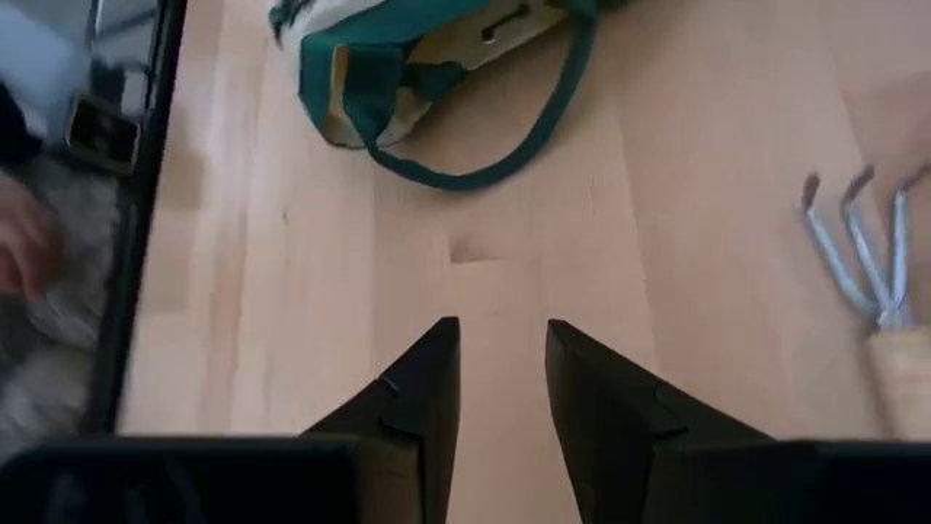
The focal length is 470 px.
the rake seen at (861, 251) z-depth: 18.6 centimeters
